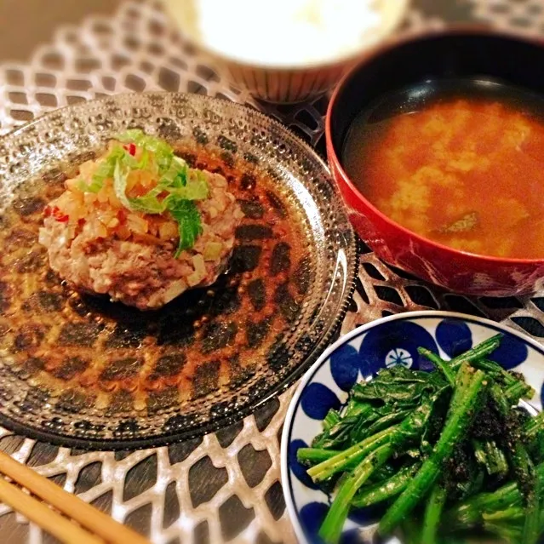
Let me know the depth of the minced meat patty at pixel (136, 244). Use mm. 365
Between the green herb leaf at pixel (186, 223) and the minced meat patty at pixel (136, 244), how far is it, in mm? 24
The green herb leaf at pixel (186, 223) — how wide is it in reality, in mm? 10
Tell me the width of the minced meat patty at pixel (136, 244) in the real world. Use mm. 85
